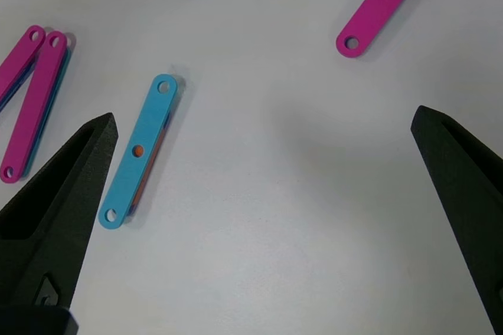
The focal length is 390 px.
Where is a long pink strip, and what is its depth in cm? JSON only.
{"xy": [55, 46], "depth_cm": 31.0}
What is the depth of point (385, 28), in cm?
25.7
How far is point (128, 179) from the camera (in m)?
0.28
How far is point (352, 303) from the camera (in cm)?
23.7
